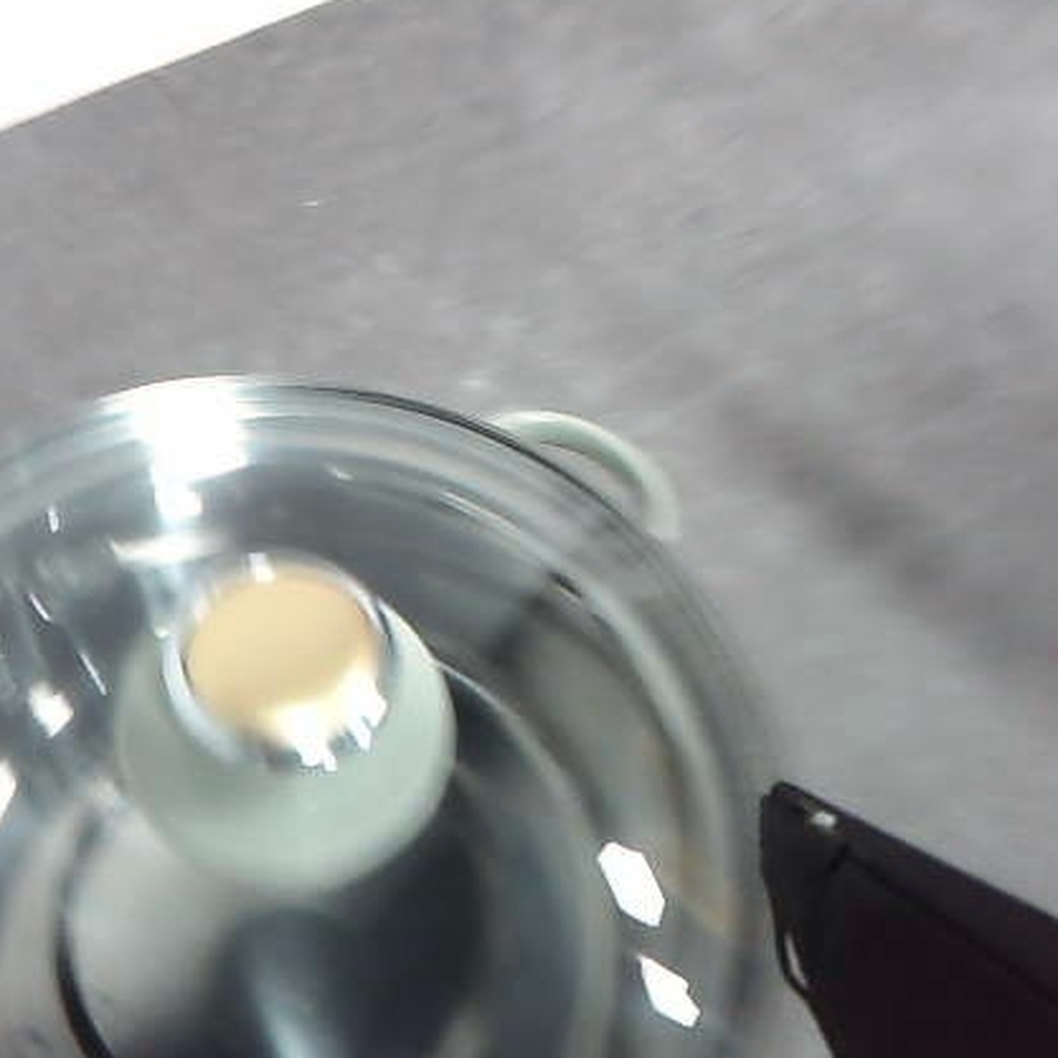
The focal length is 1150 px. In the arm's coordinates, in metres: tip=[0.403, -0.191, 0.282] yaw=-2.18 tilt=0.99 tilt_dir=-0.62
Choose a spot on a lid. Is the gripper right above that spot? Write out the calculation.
Lid: at (244, 825)
Going straight down, the gripper lands: below the picture
Error right in the picture ≈ -0.025 m
Error up in the picture ≈ 0.044 m
Picture right, in the arm's axes = (cos(yaw), sin(yaw)) = (cos(-2.18), sin(-2.18)) = (-0.572, -0.820)
Picture up, in the arm's axes = (-sin(yaw), cos(yaw)) = (0.820, -0.572)
Move = error right × picture right + error up × picture up = -0.025 × (-0.572, -0.820) + 0.044 × (0.820, -0.572) = (0.050, -0.005) m
Target = tip + move = (0.403, -0.191) + (0.050, -0.005) = (0.453, -0.196) m
Distance to move = √(0.050² + (-0.005)²) = 0.050 m
Lined up (within 0.02 m)? 0.050 ≥ 0.02, so no
